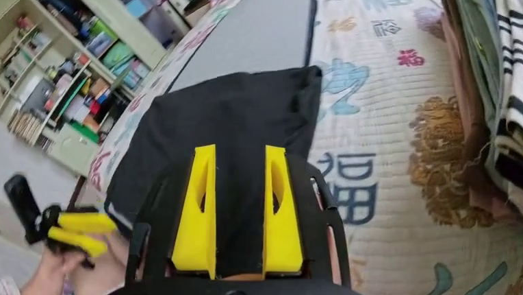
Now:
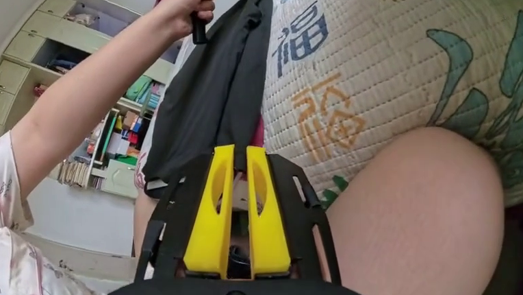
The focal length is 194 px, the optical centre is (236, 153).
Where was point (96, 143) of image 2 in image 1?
[56, 101]
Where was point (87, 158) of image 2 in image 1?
[42, 114]
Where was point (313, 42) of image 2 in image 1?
[358, 213]
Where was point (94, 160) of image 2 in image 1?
[49, 119]
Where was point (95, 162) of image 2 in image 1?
[49, 122]
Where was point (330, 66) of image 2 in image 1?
[362, 250]
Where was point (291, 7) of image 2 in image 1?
[344, 133]
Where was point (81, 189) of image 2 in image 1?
[26, 145]
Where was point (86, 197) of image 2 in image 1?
[29, 154]
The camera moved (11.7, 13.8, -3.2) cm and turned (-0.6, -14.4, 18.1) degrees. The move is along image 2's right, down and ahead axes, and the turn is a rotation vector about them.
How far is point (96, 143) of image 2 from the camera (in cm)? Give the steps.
Same point in image 1: (56, 101)
Lens distortion: too large to triangulate
Depth by eye ≈ 238.2 cm
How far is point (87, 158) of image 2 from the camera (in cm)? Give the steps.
Same point in image 1: (42, 114)
Lens distortion: too large to triangulate
Depth by eye ≈ 240.3 cm
